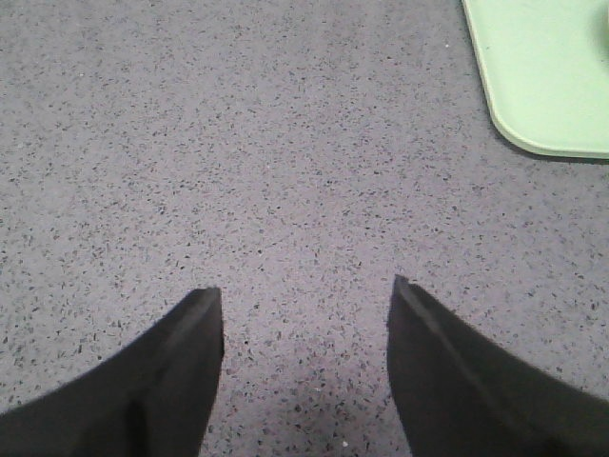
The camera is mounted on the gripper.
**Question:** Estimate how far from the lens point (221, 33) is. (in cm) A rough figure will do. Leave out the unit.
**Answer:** 38

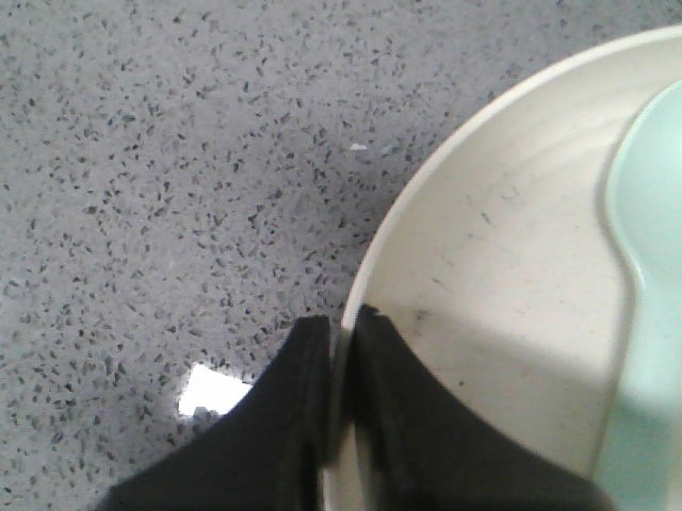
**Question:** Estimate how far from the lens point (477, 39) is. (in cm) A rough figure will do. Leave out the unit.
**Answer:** 16

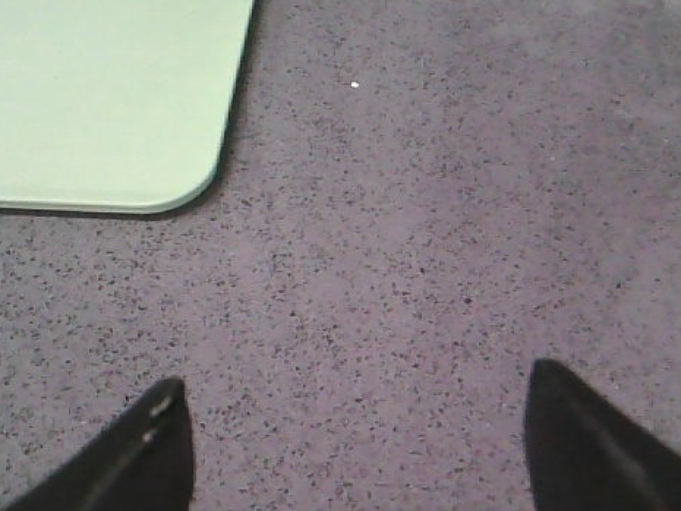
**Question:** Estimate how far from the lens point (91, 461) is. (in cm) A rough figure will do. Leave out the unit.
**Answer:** 9

